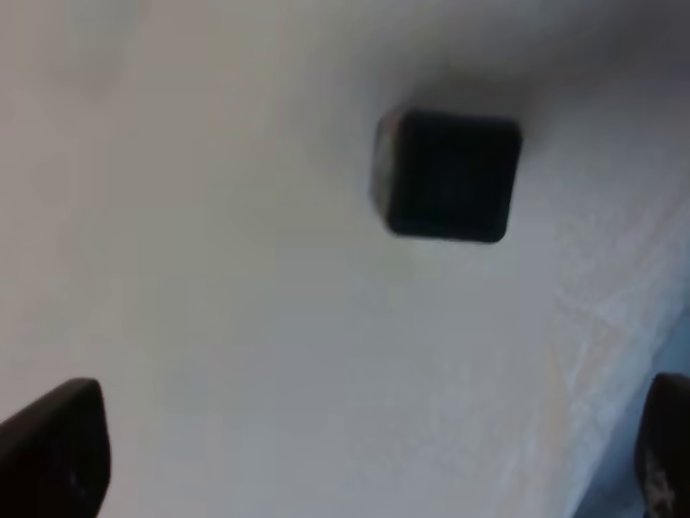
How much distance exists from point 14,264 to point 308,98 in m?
0.15

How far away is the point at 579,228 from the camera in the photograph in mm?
297

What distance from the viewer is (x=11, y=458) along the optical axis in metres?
0.09

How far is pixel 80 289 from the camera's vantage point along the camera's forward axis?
29.0 centimetres

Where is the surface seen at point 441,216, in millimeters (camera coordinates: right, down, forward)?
(30, -16, 218)

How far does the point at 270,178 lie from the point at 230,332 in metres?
0.07

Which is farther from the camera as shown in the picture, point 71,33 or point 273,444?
point 273,444

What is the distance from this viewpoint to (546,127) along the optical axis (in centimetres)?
28.6

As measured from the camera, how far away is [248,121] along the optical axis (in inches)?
10.99

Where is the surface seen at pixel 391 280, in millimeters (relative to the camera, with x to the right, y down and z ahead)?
(19, 8, 297)

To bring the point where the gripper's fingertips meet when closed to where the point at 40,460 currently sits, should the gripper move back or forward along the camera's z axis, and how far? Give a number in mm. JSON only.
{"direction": "back", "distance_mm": 24}

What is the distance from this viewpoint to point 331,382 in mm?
306

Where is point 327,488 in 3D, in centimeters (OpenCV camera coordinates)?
(-1.1, 10.9, 31.8)

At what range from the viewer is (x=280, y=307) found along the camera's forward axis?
0.974 ft

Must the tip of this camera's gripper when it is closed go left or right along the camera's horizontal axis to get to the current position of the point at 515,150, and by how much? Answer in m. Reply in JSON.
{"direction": "right", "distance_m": 0.051}

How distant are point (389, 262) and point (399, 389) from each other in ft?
0.20

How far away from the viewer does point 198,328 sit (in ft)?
0.97

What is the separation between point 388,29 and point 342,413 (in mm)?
173

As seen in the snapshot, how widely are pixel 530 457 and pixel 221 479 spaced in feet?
0.49

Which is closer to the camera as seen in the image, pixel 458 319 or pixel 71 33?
pixel 71 33

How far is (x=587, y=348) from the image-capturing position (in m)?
0.31

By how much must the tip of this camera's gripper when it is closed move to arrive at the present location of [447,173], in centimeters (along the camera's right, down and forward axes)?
(2.9, -6.0, 9.1)

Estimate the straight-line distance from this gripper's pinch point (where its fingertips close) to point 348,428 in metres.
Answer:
0.19

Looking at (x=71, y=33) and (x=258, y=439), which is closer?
(x=71, y=33)
